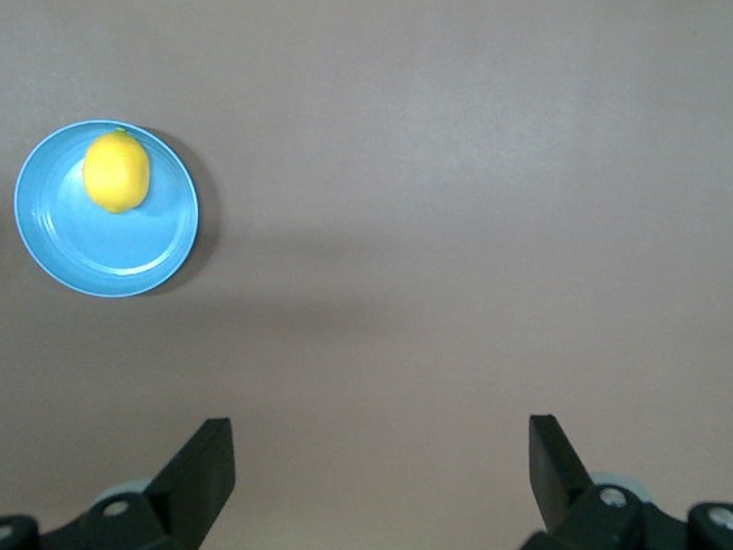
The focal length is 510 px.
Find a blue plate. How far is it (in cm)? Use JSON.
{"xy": [102, 253], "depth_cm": 58.0}
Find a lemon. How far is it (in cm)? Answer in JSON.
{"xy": [116, 164], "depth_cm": 51.8}
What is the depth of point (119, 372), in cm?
60.6
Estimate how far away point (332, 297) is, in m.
0.61
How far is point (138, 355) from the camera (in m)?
0.60
